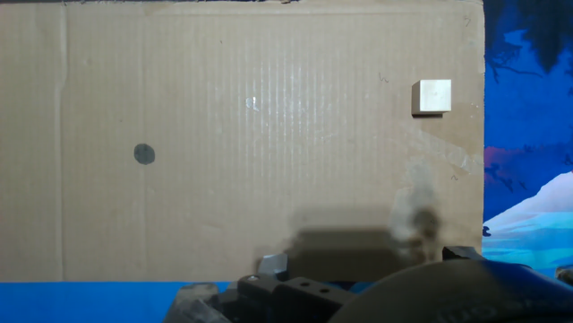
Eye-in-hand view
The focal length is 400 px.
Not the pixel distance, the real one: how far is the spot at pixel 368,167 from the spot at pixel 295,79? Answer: 4.6 inches
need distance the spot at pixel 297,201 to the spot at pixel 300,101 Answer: 4.0 inches
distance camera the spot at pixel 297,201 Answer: 16.5 inches
